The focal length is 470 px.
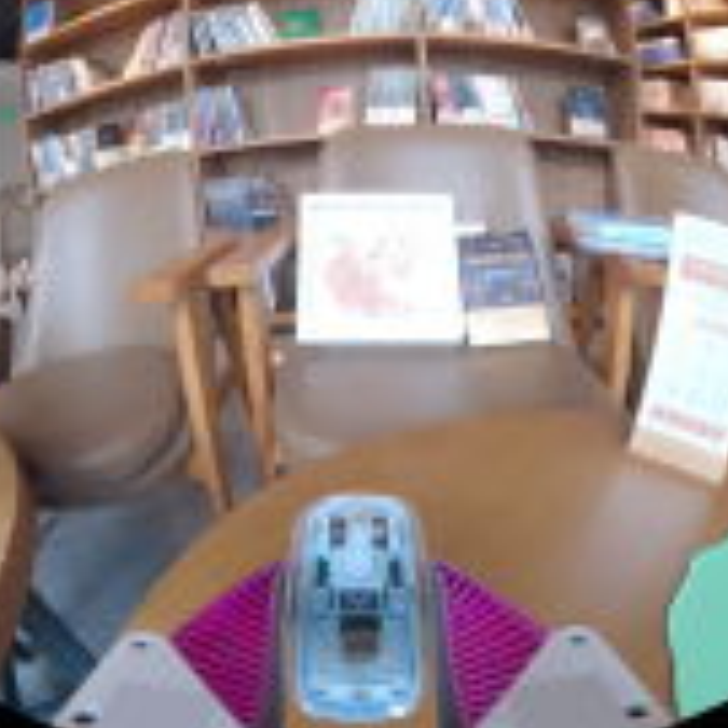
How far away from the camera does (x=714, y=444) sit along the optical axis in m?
0.336

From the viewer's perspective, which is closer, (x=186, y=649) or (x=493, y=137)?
(x=186, y=649)

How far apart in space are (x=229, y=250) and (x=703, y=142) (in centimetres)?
308.5

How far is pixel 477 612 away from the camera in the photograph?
11.4 centimetres

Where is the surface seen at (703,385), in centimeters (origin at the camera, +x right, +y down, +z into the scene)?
(29.4, 1.5, 33.0)

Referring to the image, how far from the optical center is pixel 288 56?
1.566 m

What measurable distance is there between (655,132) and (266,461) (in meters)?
3.622

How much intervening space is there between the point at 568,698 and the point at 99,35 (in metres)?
2.494

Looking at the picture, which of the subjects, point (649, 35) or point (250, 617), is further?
point (649, 35)

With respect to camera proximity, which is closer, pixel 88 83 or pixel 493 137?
pixel 493 137

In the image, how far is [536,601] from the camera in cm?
26.0

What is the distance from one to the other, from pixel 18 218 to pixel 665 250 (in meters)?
5.381

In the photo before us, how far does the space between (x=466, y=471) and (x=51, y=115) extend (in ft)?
7.527

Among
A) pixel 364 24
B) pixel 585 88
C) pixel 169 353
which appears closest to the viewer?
pixel 169 353

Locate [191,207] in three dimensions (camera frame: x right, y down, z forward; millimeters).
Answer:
(-357, -329, 902)

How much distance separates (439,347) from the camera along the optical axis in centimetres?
82.4

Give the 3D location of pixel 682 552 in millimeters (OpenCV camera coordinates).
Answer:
(239, 137, 271)

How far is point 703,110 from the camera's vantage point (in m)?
1.998

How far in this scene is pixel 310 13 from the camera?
4.954 ft

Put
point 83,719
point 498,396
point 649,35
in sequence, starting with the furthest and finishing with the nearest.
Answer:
point 649,35 > point 498,396 > point 83,719

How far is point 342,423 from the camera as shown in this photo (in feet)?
2.057

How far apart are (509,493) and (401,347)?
0.497 metres

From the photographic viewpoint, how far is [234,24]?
4.539 ft
